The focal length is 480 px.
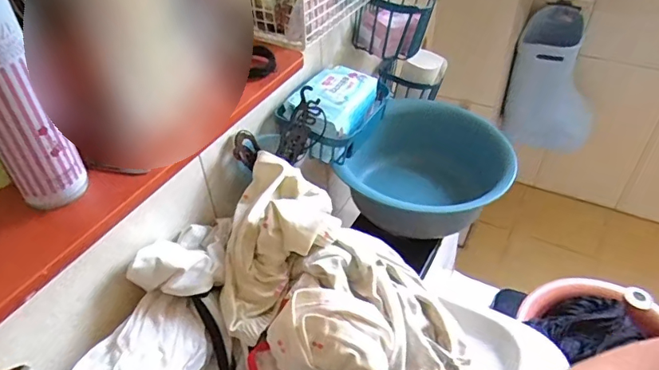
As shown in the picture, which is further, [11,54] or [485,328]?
[485,328]

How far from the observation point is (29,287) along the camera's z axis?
0.30m

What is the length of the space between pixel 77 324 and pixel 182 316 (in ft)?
0.34

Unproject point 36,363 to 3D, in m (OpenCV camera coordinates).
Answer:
(-0.286, 0.174, 0.469)

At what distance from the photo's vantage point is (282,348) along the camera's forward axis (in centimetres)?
48.8

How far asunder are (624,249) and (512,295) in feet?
3.44

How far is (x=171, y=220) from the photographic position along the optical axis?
0.58m

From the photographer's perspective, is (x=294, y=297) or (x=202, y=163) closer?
(x=294, y=297)

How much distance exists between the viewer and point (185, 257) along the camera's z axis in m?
0.54

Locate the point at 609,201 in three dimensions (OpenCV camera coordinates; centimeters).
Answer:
(122.2, 7.1, 210.0)

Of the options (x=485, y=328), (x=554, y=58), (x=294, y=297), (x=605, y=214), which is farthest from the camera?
(x=605, y=214)

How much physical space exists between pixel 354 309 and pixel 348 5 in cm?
37.1

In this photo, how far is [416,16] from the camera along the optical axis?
815 millimetres

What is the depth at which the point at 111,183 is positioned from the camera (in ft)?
1.17

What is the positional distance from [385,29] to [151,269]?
21.89 inches

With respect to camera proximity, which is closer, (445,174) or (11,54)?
(11,54)

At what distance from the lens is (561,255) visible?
1.78 metres

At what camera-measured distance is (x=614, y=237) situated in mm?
1843

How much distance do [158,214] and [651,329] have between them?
0.87 m

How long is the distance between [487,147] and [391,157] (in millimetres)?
179

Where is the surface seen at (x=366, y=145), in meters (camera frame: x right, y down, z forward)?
(0.073, -0.077, 0.941)

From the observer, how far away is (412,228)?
81.7 centimetres

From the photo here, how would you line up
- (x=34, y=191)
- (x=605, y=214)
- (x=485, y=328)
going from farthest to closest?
1. (x=605, y=214)
2. (x=485, y=328)
3. (x=34, y=191)
